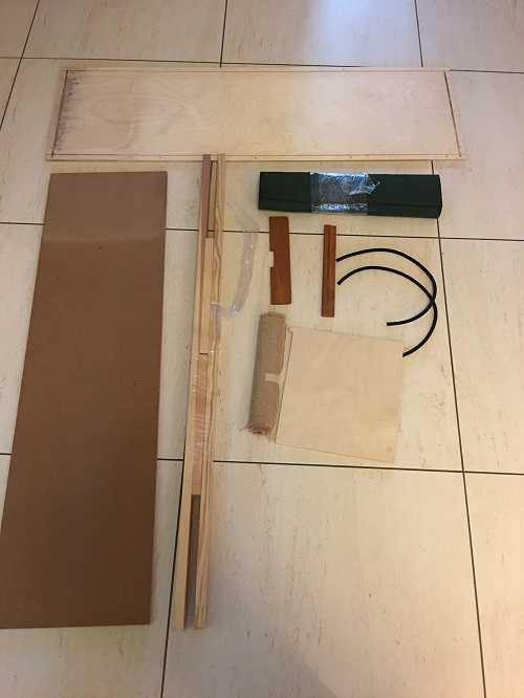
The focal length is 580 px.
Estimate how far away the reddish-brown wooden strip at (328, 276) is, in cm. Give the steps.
Edges: (330, 225), (327, 317)
True size ≈ 23.0 cm
Size in pixels = √((330 - 327)² + (317 - 225)²) = 92 px
Depth = focal length × true size / size in pixels = 580 × 23.0 / 92 = 145.0 cm
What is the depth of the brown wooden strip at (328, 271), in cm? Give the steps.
Edges: (330, 225), (328, 318)
True size ≈ 23.1 cm
Size in pixels = √((330 - 328)² + (318 - 225)²) = 93 px
Depth = focal length × true size / size in pixels = 580 × 23.1 / 93 = 144.1 cm
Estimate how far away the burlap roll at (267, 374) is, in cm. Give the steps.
Edges: (273, 312), (261, 434)
True size ≈ 27.8 cm
Size in pixels = √((273 - 261)² + (434 - 312)²) = 123 px
Depth = focal length × true size / size in pixels = 580 × 27.8 / 123 = 131.1 cm
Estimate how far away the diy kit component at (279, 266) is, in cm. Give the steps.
Edges: (279, 215), (281, 305)
True size ≈ 22.5 cm
Size in pixels = √((281 - 279)² + (305 - 215)²) = 90 px
Depth = focal length × true size / size in pixels = 580 × 22.5 / 90 = 145.0 cm
